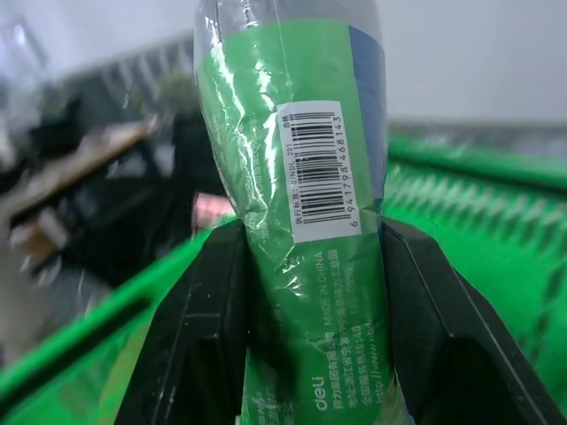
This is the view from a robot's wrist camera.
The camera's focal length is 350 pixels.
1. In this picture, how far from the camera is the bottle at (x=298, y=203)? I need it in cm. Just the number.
7.4
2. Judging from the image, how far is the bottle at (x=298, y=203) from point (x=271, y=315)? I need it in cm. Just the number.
2.6
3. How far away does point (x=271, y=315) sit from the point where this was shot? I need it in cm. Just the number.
7.7
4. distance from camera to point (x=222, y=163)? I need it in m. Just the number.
0.086
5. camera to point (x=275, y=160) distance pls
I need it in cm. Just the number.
7.5
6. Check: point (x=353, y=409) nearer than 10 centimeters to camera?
yes
